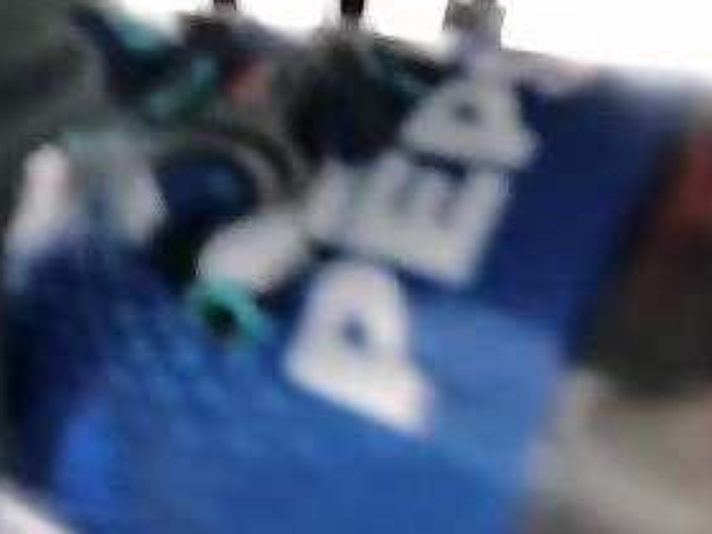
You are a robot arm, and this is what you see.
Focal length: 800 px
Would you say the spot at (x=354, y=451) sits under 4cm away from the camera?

no

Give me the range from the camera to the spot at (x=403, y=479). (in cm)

9.6cm

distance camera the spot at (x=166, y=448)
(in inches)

4.2in

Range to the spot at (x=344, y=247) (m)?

0.105m

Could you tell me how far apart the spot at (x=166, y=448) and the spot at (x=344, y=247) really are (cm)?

3.6cm

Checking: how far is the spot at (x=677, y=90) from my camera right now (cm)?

10.2cm

